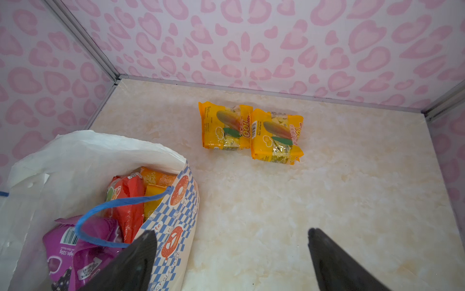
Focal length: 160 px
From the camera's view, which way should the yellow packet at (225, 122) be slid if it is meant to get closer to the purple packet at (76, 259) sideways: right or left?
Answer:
left
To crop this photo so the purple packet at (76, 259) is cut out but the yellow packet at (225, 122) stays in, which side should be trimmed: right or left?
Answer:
left
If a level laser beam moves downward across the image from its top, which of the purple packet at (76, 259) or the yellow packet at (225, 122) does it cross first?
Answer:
the yellow packet
